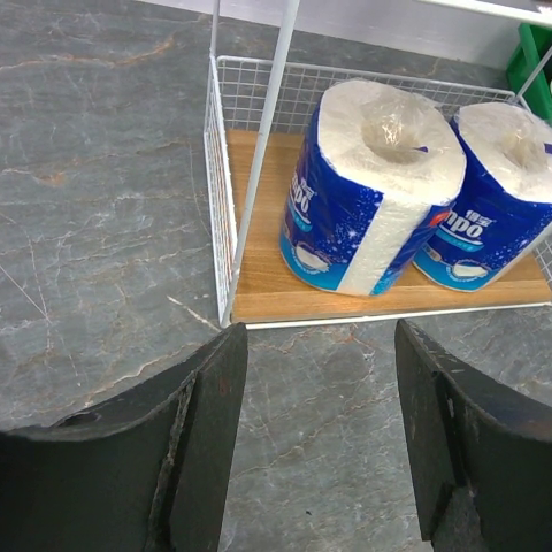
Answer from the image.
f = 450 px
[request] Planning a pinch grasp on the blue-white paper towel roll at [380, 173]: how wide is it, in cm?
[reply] Approximately 9.7 centimeters.
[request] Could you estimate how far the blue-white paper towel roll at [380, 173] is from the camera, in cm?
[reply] Its depth is about 26.0 centimeters.
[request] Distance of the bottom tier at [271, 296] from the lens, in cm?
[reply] The camera is 33.0 centimeters from the bottom tier at [271, 296].
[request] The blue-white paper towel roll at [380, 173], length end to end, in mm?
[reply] I make the blue-white paper towel roll at [380, 173] about 145 millimeters.
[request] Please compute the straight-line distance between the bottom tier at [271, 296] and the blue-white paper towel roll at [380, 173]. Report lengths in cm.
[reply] Close to 12.4 centimeters.
